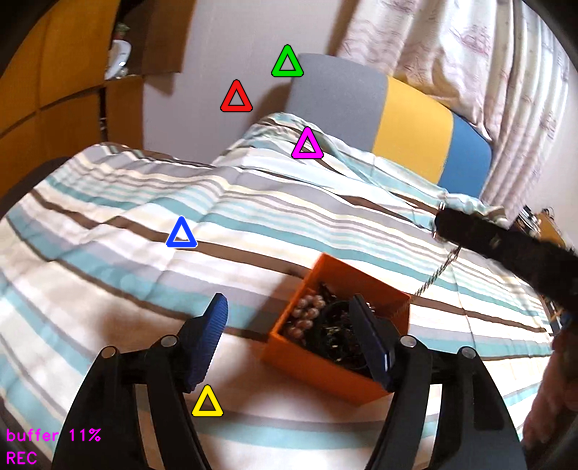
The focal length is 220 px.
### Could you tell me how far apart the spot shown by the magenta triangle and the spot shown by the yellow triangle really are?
Approx. 723 mm.

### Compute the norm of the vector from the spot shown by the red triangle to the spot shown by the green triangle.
Approx. 333 mm.

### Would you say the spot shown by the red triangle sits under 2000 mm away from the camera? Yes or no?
Yes.

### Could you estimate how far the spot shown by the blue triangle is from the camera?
Approx. 251 mm.

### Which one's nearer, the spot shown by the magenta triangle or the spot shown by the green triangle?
The spot shown by the magenta triangle.

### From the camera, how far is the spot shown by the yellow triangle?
Approx. 133 mm.

